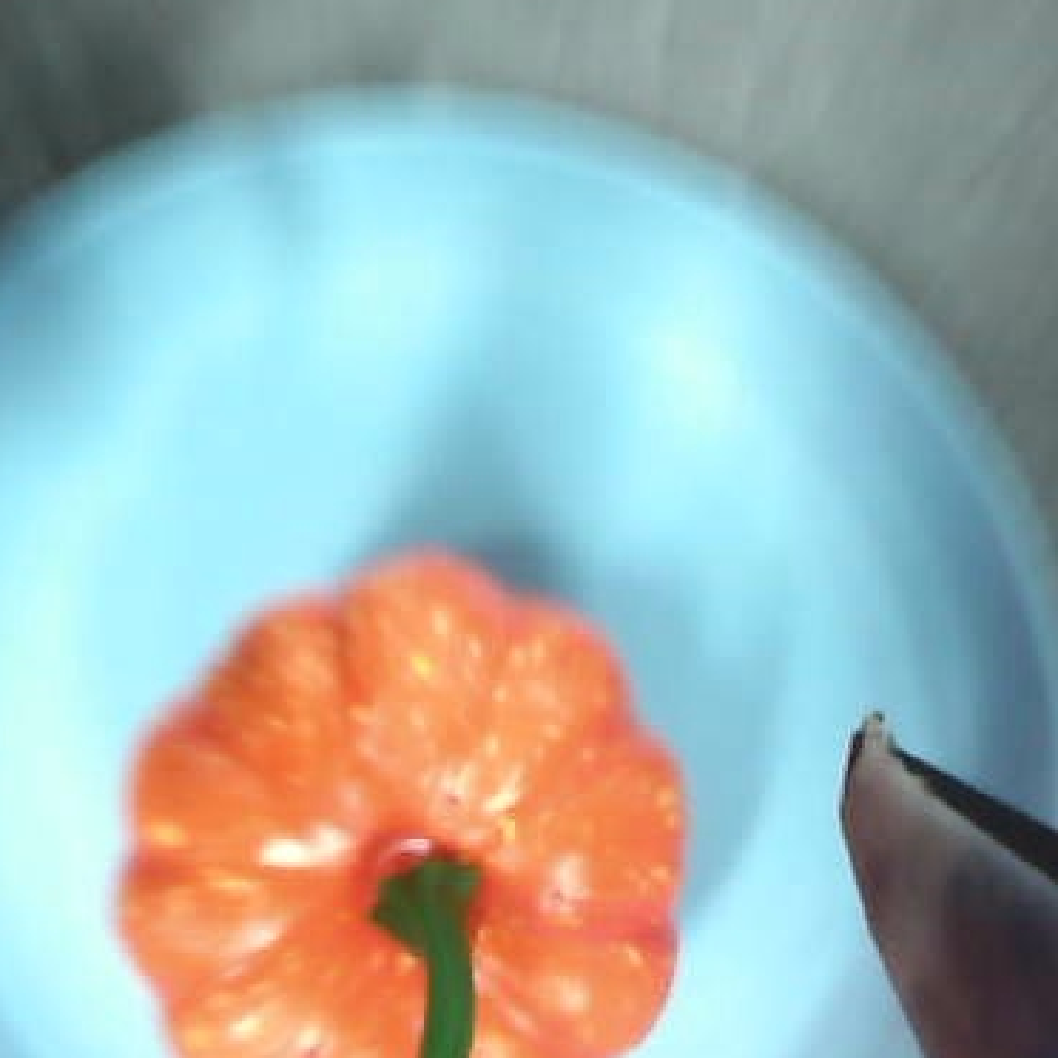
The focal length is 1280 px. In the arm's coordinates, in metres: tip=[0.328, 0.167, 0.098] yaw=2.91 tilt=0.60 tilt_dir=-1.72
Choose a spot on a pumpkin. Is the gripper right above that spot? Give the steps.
Pumpkin: at (413, 797)
Going straight down, the gripper lands at: (409, 772)
Offset right in the image ≈ 0.001 m
Offset up in the image ≈ -0.003 m
Image right, in the arm's axes = (cos(yaw), sin(yaw)) = (cos(2.91), sin(2.91)) = (-0.973, 0.230)
Image up, in the arm's axes = (-sin(yaw), cos(yaw)) = (-0.230, -0.973)
Move = offset right × image right + offset up × image up = 0.001 × (-0.973, 0.230) + (-0.003) × (-0.230, -0.973) = (0.000, 0.003) m
Target = tip + move = (0.328, 0.167) + (0.000, 0.003) = (0.328, 0.170) m
Distance to move = √(0.000² + 0.003²) = 0.003 m
Lined up (within 0.02 m)? 0.003 < 0.02, so yes
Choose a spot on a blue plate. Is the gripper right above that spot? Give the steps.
Blue plate: at (311, 337)
Going straight down, the gripper lands at: (409, 772)
Offset right in the image ≈ -0.020 m
Offset up in the image ≈ 0.076 m
Image right, in the arm's axes = (cos(yaw), sin(yaw)) = (cos(2.91), sin(2.91)) = (-0.973, 0.230)
Image up, in the arm's axes = (-sin(yaw), cos(yaw)) = (-0.230, -0.973)
Move = offset right × image right + offset up × image up = -0.020 × (-0.973, 0.230) + 0.076 × (-0.230, -0.973) = (0.002, -0.079) m
Target = tip + move = (0.328, 0.167) + (0.002, -0.079) = (0.330, 0.088) m
Distance to move = √(0.002² + (-0.079)²) = 0.079 m
Lined up (within 0.02 m)? 0.079 ≥ 0.02, so no
